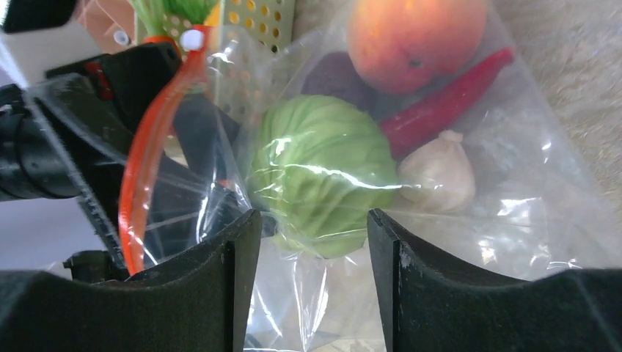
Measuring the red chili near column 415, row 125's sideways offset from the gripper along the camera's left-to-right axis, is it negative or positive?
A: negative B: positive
B
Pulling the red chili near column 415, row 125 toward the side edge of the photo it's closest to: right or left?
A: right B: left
A
